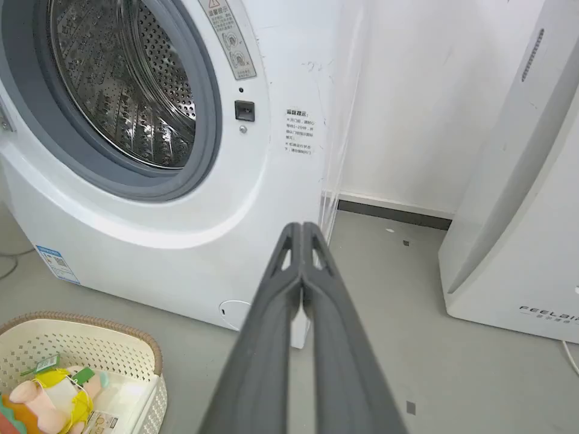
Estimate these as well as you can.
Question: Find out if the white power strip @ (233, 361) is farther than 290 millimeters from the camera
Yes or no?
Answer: I can't spot any white power strip.

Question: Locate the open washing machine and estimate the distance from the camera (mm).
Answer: (165, 264), 530 millimeters

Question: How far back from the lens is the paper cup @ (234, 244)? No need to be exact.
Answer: I can't see the paper cup here.

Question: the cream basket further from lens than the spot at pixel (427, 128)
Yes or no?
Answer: No.

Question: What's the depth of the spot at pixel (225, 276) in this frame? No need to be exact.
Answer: Approx. 503 millimeters.

